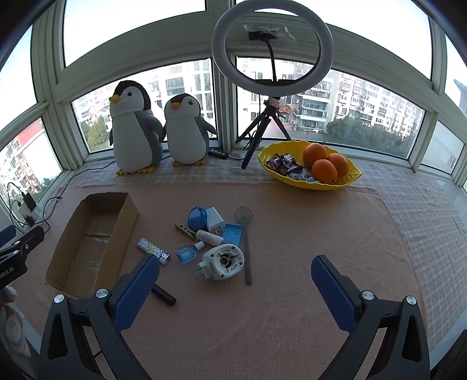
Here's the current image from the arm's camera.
> Is the width of the clutter located at 222,262 above 3.2 centimetres? (yes/no)
Yes
> For my depth test, please say which of the fruit bowl and the clutter located at 222,262 is the farther object.
The fruit bowl
